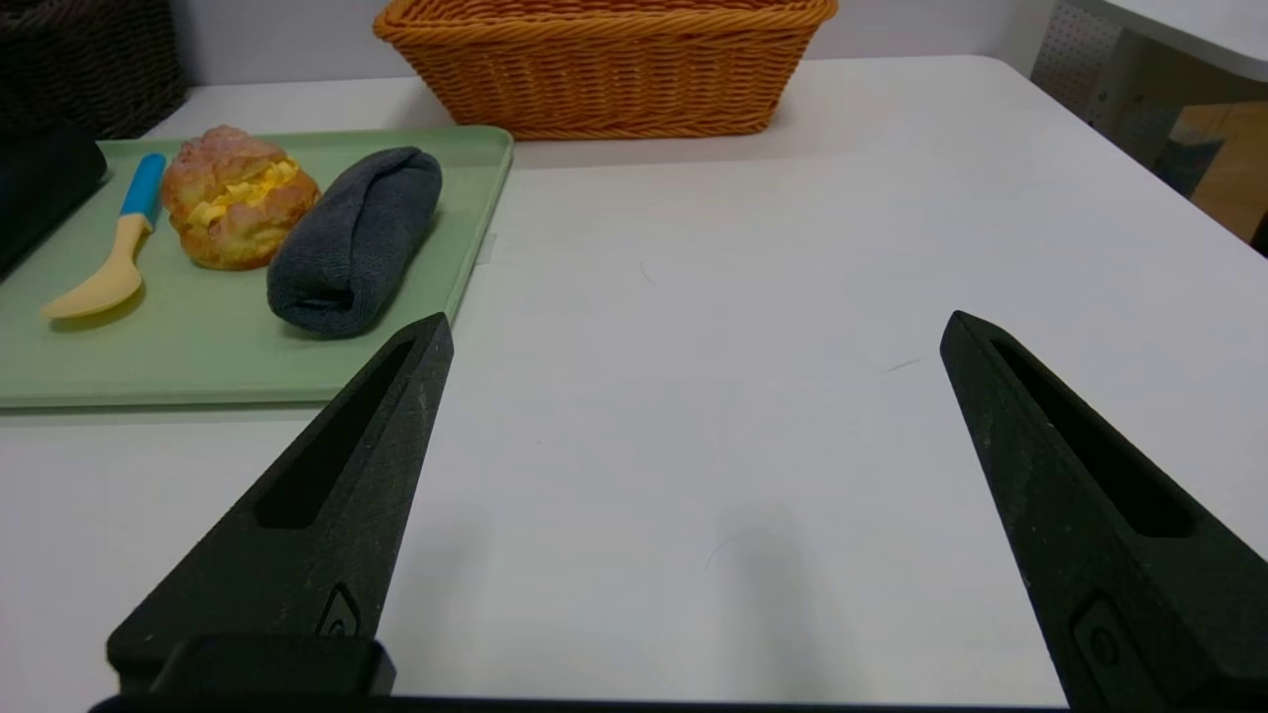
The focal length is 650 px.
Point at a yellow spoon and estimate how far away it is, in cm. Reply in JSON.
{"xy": [107, 288], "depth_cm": 32.7}
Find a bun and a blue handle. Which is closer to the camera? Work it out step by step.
Bun: at (240, 191), depth ≈ 32.7 cm
Blue handle: at (143, 191), depth ≈ 38.7 cm
Compare the depths: 32.7 < 38.7
Answer: bun
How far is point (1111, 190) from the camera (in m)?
0.373
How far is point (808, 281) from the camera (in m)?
0.317
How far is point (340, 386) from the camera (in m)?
0.267
